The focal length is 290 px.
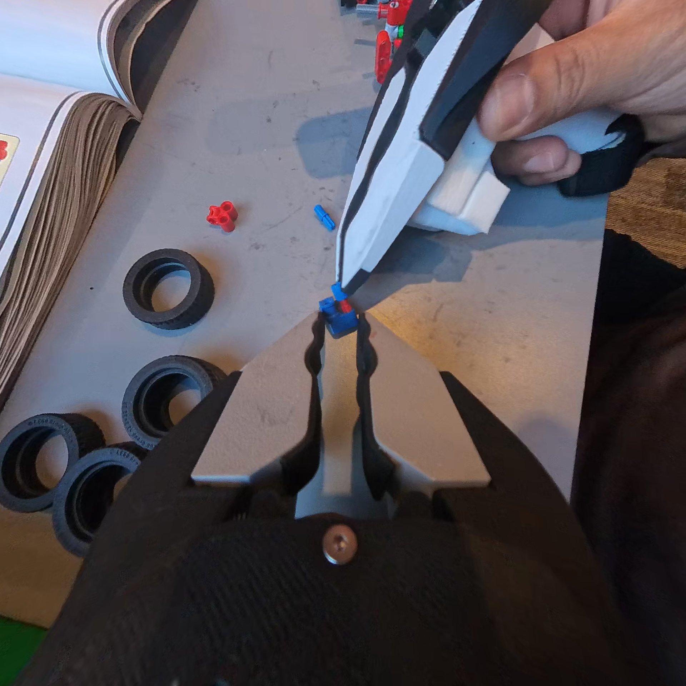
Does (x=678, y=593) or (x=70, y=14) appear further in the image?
(x=70, y=14)

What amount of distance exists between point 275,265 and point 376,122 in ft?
0.288

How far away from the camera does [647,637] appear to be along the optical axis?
0.400ft

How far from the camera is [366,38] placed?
0.203 meters

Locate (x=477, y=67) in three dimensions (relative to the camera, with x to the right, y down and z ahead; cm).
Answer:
(4.0, -8.2, 8.6)

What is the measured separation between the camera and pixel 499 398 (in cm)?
14.2

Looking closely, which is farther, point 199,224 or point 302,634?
point 199,224

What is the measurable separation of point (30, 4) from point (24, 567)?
0.308 meters

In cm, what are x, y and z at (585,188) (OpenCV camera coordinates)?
(12.8, -8.1, 15.2)

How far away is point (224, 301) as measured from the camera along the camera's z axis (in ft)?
0.530

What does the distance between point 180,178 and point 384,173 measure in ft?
0.470

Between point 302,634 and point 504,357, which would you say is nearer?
point 302,634

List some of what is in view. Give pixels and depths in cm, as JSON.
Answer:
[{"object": "loose blue pin", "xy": [324, 217], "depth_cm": 16.6}, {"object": "red connector", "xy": [222, 216], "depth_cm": 16.6}, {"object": "short blue pin", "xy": [338, 291], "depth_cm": 14.1}, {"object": "open instruction book", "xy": [55, 167], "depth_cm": 15.3}, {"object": "part-built model", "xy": [386, 48], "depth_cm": 17.4}, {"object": "small blue connector block", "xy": [341, 323], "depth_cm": 14.6}]

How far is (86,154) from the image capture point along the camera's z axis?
166 millimetres

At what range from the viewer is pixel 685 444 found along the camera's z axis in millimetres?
131

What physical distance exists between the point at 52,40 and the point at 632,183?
4.524 ft

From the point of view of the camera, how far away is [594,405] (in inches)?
6.78

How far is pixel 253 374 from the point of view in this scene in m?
0.093
